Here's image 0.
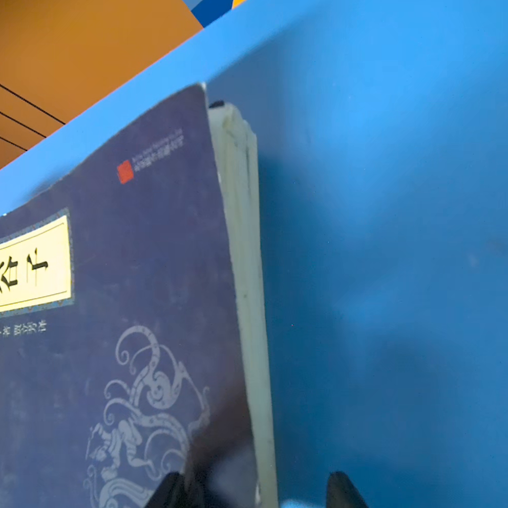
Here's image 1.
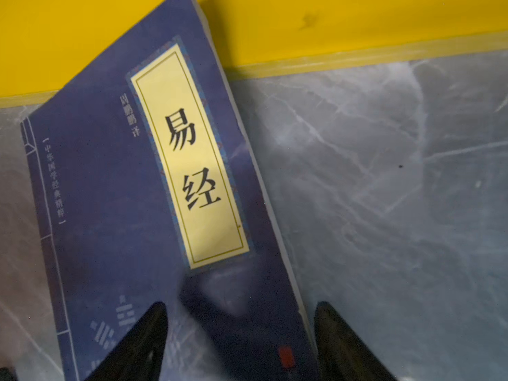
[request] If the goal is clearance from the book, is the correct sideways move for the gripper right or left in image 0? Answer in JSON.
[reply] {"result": "right"}
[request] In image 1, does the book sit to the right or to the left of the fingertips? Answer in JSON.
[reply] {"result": "left"}
